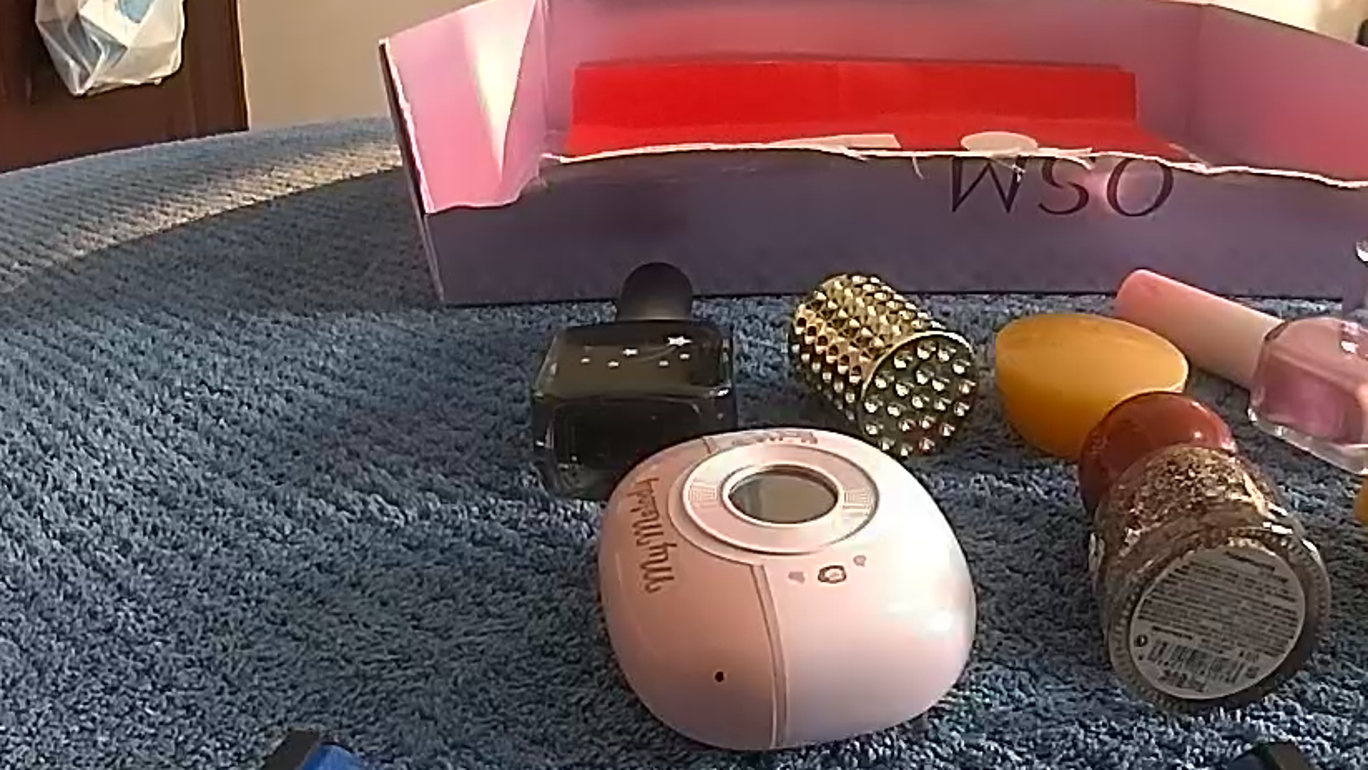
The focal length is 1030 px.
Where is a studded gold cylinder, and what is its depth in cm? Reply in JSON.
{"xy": [865, 353], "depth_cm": 18.1}
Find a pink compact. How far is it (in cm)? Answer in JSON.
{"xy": [782, 577], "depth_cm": 11.6}
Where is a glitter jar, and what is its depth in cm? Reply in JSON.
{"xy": [1207, 586], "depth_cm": 12.1}
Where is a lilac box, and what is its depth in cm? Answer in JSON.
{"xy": [1290, 143], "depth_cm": 37.5}
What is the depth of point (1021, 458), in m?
0.188
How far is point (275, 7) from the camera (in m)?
1.321
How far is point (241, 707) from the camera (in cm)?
12.3
